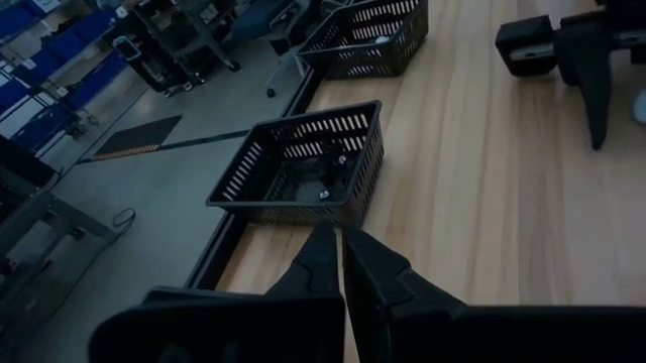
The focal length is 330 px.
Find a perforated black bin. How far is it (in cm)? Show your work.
Position in the image: (275, 179)
Edge pixels: (230, 162), (381, 162)
Size in the image = 381 - 230 = 151 px
Actual size ≈ 15.2 cm
Distance = focal length * actual size / size in the image = 330 * 15.2 / 151 = 33.2 cm
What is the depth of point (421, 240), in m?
0.239
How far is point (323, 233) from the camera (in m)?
0.097
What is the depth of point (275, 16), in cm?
210.7
